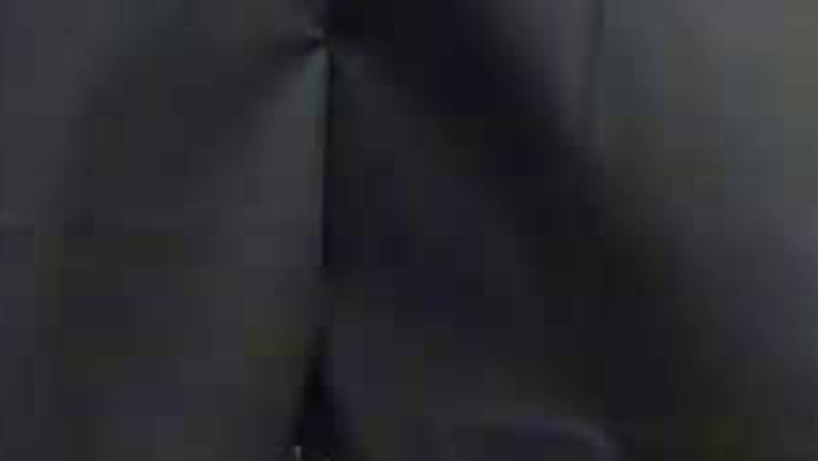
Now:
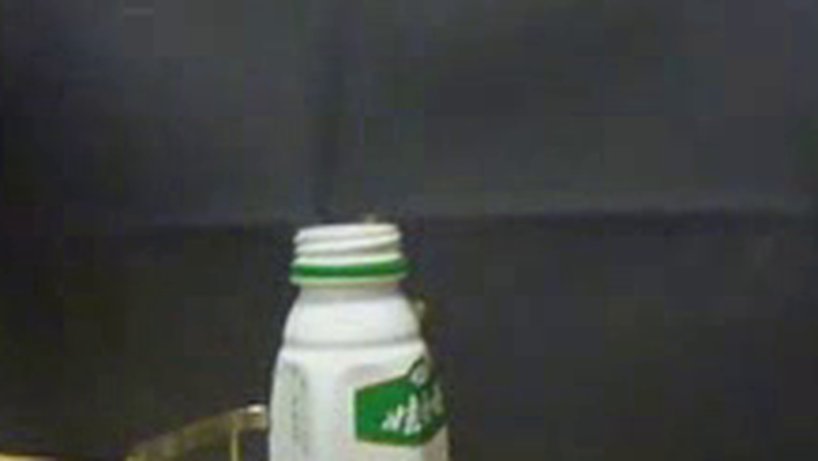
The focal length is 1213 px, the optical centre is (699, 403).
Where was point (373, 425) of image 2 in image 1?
out of view
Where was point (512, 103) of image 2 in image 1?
out of view
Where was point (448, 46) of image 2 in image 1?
out of view
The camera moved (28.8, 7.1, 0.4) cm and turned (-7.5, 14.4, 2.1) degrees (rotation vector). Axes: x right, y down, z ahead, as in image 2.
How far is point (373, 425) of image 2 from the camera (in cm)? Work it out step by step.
Same point in image 1: out of view, so can't triangulate
Depth ≈ 39.2 cm
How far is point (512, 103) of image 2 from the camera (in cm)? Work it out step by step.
Same point in image 1: out of view, so can't triangulate
Depth ≈ 70.9 cm
